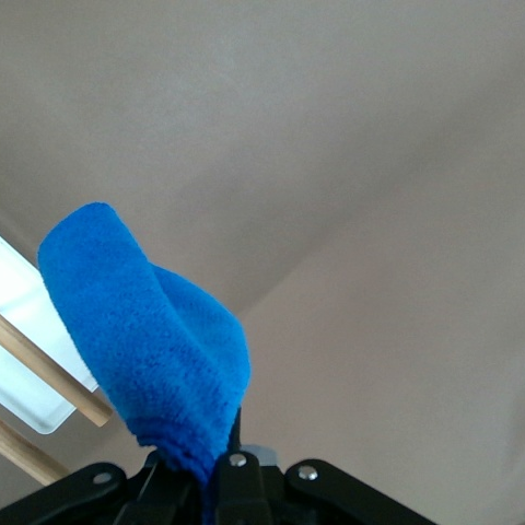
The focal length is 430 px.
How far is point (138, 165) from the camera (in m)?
0.404
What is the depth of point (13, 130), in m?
0.370
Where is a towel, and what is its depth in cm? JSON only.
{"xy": [160, 345], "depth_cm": 12.5}
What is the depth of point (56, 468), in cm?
28.0
